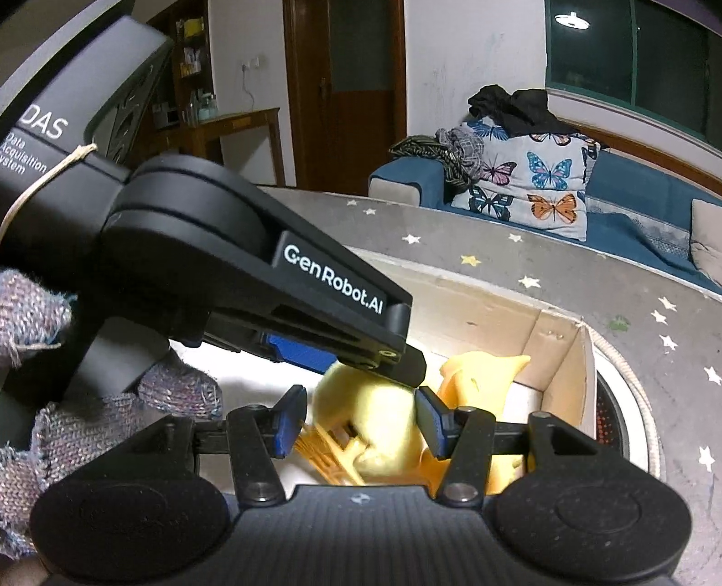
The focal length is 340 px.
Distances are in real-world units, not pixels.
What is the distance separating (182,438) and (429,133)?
79.28 inches

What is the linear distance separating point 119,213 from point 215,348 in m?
0.217

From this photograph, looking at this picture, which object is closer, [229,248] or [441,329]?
[229,248]

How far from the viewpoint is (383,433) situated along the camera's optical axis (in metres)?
0.141

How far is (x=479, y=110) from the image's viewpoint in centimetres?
140.9

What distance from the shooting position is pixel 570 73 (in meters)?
1.600

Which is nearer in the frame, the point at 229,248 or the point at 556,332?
the point at 229,248

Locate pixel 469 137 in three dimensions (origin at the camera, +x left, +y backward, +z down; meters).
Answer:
(-0.463, -1.304, -0.674)

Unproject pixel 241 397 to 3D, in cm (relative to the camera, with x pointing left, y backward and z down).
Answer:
(8.4, -21.8, 7.2)

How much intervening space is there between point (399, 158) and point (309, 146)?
1.171 metres

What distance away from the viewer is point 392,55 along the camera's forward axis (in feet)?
5.770

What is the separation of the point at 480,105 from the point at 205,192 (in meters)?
1.727

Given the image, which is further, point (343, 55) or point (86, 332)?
point (343, 55)

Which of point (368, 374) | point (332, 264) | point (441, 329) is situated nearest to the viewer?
point (332, 264)

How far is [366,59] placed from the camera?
6.099 feet

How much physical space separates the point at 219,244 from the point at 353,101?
237.1 centimetres

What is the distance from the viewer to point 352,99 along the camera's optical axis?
6.713ft

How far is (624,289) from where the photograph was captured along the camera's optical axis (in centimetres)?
32.4

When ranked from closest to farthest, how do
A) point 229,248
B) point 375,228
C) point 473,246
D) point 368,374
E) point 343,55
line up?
point 229,248
point 368,374
point 473,246
point 375,228
point 343,55

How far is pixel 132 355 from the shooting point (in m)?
0.092

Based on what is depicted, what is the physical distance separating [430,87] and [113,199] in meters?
1.984

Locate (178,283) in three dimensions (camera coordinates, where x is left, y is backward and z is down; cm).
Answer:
(4.7, -7.9, -0.3)

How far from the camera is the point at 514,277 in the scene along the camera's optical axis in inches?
13.68
